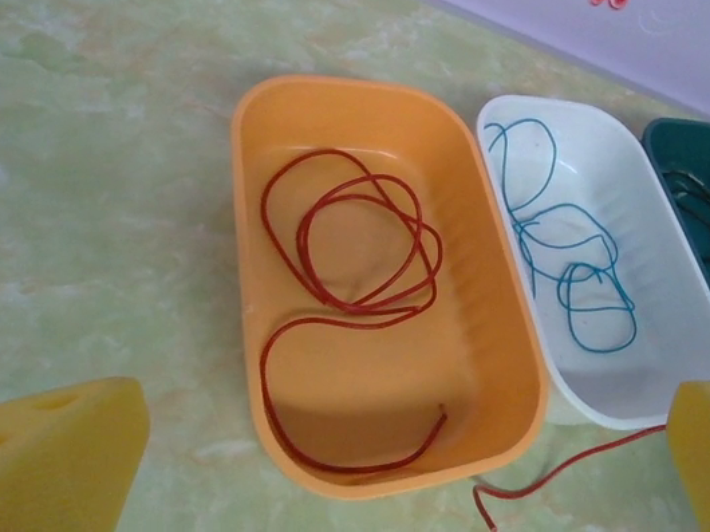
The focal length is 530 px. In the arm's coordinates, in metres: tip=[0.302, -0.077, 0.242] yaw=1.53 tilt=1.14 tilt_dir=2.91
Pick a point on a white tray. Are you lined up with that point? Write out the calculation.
White tray: at (508, 130)
Going straight down, the gripper lands at: (238, 489)
Offset right in the image ≈ 0.159 m
Offset up in the image ≈ 0.266 m
Image right, in the arm's axes = (cos(yaw), sin(yaw)) = (cos(1.53), sin(1.53)) = (0.041, 0.999)
Image up, in the arm's axes = (-sin(yaw), cos(yaw)) = (-0.999, 0.041)
Move = offset right × image right + offset up × image up = 0.159 × (0.041, 0.999) + 0.266 × (-0.999, 0.041) = (-0.259, 0.170) m
Target = tip + move = (0.302, -0.077) + (-0.259, 0.170) = (0.043, 0.093) m
Distance to move = √((-0.259)² + 0.170²) = 0.310 m
Lined up (within 0.02 m)? 0.310 ≥ 0.02, so no
